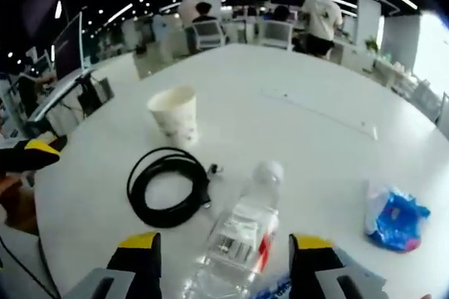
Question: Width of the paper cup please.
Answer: Around 55 mm

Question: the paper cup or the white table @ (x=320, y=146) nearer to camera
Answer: The paper cup

